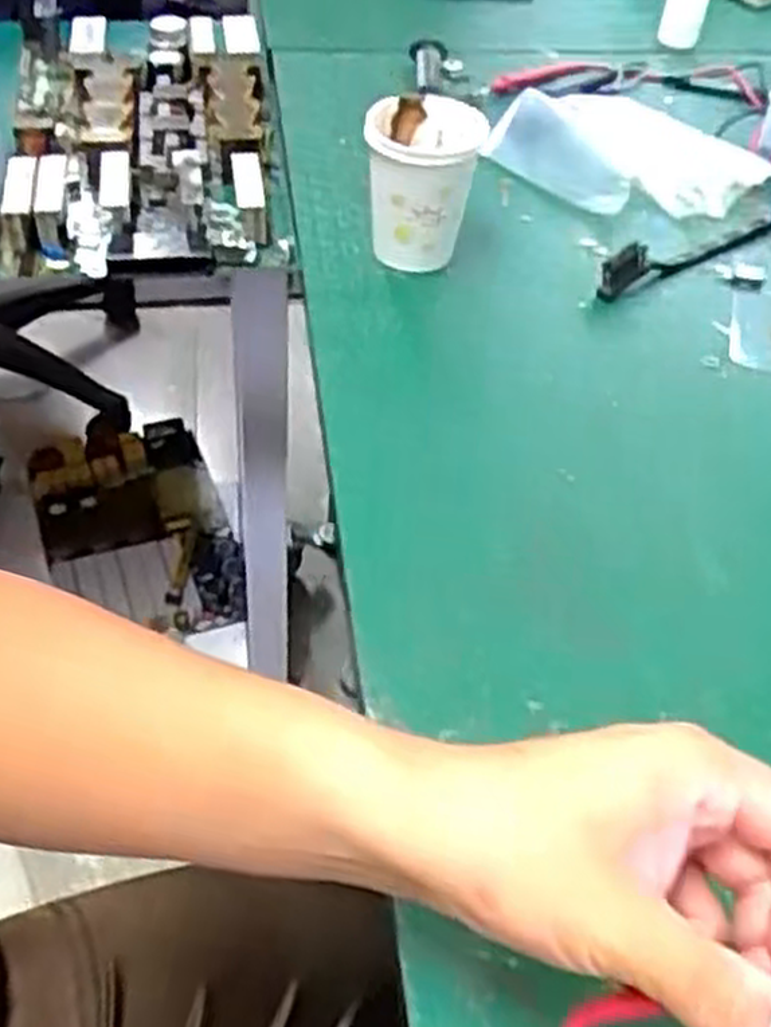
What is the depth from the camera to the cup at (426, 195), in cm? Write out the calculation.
Opposite edges: (427, 95), (426, 274)
Physical size across the line of sight ≈ 11.4 cm
Size in the image = √((427 - 426)² + (274 - 95)²) = 179 px
Focal length ≈ 1070 px
Distance from the camera = focal length · physical size / size in the image = 1070 · 11.4 / 179 = 68.1 cm
